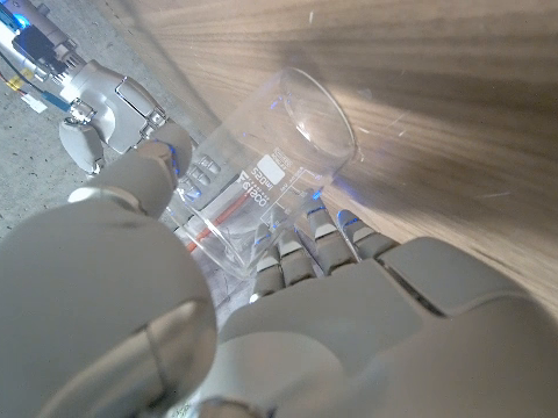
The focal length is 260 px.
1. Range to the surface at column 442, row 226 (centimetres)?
13.8 centimetres
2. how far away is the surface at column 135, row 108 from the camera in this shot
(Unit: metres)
0.370 metres
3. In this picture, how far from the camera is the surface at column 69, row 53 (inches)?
12.7 inches
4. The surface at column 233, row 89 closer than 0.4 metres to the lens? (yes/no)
Yes
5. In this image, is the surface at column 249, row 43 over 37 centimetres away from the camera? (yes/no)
No
